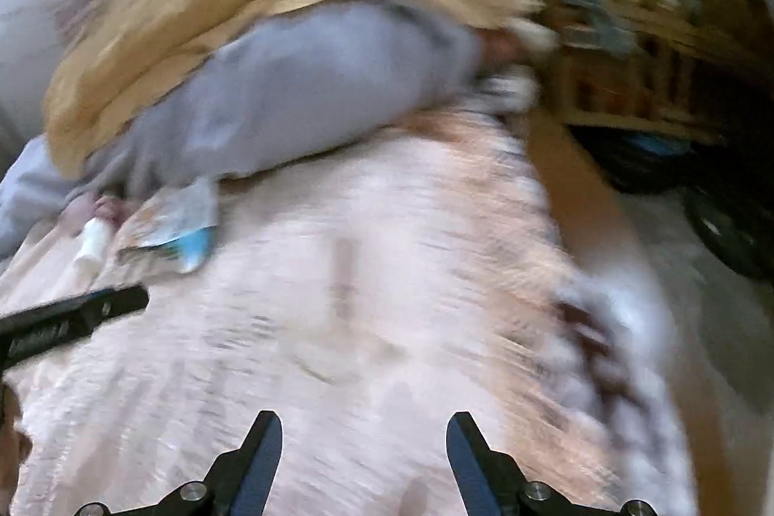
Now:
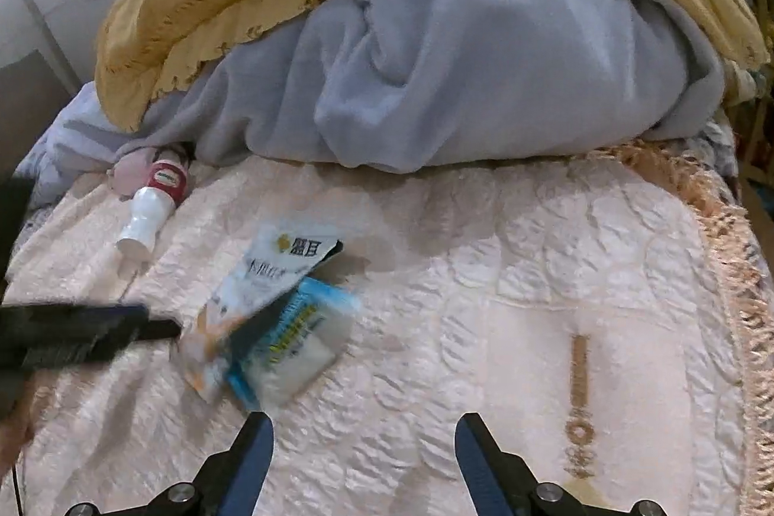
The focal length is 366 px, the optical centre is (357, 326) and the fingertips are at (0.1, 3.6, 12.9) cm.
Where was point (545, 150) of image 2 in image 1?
[343, 140]
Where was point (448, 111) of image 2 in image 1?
[262, 134]
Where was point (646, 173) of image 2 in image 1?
[427, 133]
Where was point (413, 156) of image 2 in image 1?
[247, 166]
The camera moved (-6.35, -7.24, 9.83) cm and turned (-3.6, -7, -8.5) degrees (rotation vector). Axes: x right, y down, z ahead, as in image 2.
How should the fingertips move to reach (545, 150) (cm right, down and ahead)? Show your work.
Match in image 1: (343, 140)
Lens distortion: too large to triangulate
Depth ≈ 17.5 cm
Right of the camera ≈ 11.0 cm
Down from the camera ≈ -10.3 cm
Offset = (right, down, depth) - fingertips = (11.0, -10.3, 17.5) - (0.1, 3.6, 12.9) = (10.9, -13.9, 4.6) cm
Between the fingers? no
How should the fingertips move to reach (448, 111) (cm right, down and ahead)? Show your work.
Match in image 1: (262, 134)
Lens distortion: too large to triangulate
Depth ≈ 14.8 cm
Right of the camera ≈ 4.3 cm
Down from the camera ≈ -10.2 cm
Offset = (right, down, depth) - fingertips = (4.3, -10.2, 14.8) - (0.1, 3.6, 12.9) = (4.2, -13.8, 1.9) cm
Between the fingers? no
